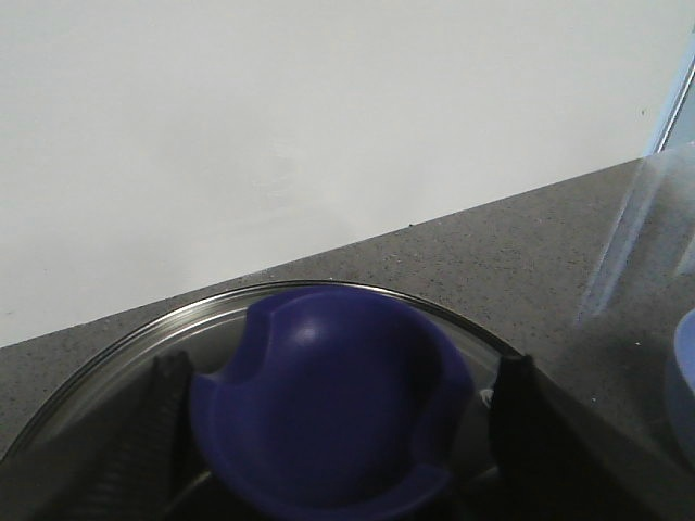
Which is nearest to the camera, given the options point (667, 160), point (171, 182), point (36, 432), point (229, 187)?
point (36, 432)

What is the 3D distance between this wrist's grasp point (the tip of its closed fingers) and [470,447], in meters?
0.048

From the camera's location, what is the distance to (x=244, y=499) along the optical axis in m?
0.094

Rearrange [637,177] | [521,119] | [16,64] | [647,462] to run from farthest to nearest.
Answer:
[637,177], [521,119], [16,64], [647,462]

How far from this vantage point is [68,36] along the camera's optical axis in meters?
0.286

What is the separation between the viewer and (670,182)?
63.4 cm

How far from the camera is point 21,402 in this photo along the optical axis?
328 millimetres

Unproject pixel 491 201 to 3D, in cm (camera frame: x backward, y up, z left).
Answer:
(-56.9, 4.0, -15.2)

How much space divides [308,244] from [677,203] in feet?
1.376

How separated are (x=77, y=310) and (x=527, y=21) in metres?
0.420

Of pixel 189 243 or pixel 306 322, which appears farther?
pixel 189 243

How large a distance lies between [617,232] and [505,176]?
122mm

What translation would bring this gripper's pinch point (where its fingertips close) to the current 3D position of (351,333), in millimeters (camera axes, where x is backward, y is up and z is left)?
(-14, 10, -1)

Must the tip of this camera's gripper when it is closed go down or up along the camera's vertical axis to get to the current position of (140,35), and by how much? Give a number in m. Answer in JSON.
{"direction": "up", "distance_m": 0.148}

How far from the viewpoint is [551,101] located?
0.527 metres

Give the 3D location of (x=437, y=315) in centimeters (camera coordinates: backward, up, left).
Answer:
(-20.9, -3.0, -3.5)

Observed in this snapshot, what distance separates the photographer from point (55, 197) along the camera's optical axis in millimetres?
328

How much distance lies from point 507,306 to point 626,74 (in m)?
0.308

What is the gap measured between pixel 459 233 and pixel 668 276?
188mm

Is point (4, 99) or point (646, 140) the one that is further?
point (646, 140)

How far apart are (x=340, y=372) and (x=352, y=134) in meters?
0.317

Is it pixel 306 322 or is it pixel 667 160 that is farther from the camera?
pixel 667 160

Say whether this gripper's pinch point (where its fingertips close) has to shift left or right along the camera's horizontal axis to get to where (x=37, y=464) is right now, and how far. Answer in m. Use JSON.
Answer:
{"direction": "left", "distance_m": 0.040}

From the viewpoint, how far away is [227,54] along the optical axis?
1.102ft

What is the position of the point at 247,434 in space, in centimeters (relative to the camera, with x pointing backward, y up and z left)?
(-10.8, -3.9, 2.0)

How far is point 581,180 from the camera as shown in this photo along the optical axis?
0.623m

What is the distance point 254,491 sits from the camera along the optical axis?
9.5cm
